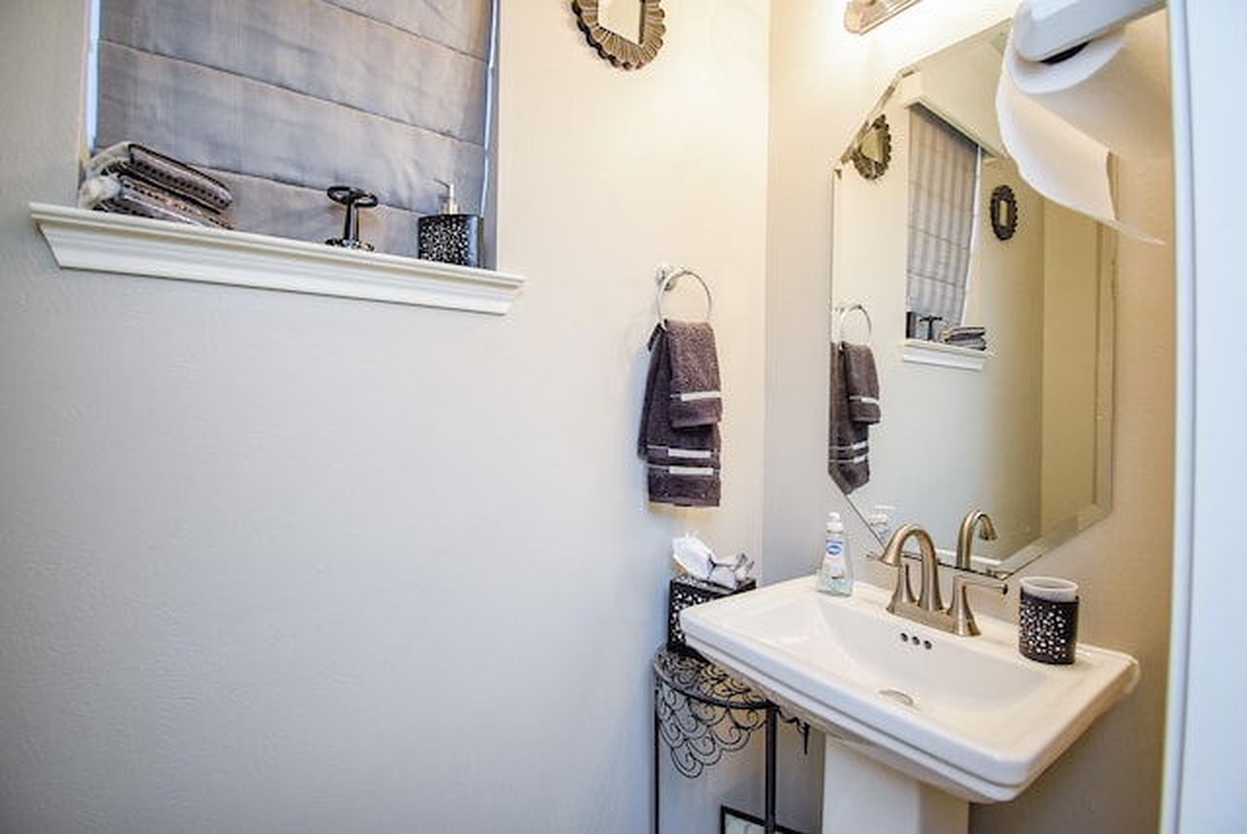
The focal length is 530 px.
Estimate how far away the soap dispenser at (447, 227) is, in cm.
105.9
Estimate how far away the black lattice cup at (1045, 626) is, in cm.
84.5
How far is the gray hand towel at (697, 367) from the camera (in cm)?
125.6
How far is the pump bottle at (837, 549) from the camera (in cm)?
118.8
